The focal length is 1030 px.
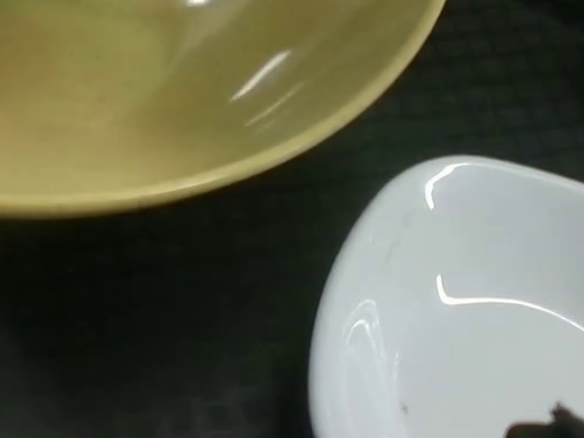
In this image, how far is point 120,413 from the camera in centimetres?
27.8

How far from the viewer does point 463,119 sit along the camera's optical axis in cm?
35.6

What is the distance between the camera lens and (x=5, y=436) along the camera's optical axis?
26.9cm

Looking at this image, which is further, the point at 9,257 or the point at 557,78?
the point at 557,78

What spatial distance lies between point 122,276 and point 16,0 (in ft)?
0.34

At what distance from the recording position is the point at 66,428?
273 mm

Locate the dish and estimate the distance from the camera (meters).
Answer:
(493, 335), 0.307 meters

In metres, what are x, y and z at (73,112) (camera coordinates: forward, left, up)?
(0.320, 0.068, 0.033)

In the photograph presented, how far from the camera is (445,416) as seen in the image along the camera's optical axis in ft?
0.96

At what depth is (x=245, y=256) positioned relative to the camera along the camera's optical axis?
0.31m

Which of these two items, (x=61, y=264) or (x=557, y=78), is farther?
(x=557, y=78)

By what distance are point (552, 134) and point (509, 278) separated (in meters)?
0.07

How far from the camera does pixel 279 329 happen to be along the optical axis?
301 mm

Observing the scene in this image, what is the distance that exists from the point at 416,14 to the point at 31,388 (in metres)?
0.14

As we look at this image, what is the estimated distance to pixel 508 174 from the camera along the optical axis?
30.7 cm

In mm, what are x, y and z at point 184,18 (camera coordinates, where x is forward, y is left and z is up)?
(338, 35, 66)

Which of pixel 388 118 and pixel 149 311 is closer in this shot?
pixel 149 311

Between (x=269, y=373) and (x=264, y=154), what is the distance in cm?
8.5
